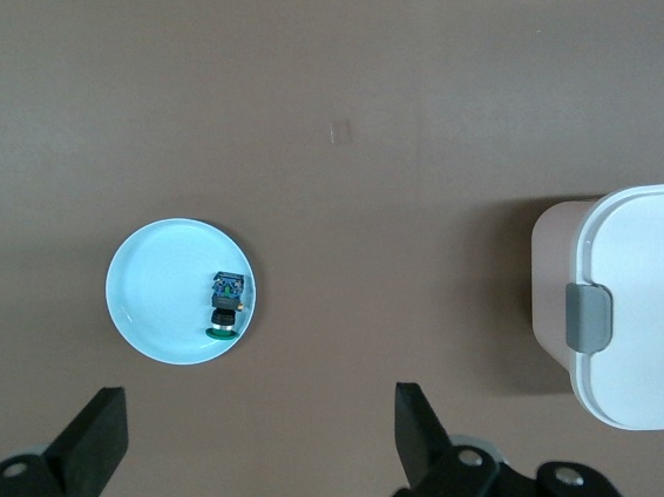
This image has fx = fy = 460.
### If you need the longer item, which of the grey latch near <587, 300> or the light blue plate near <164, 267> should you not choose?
the grey latch

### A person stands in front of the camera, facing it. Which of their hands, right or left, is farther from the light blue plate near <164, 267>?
left

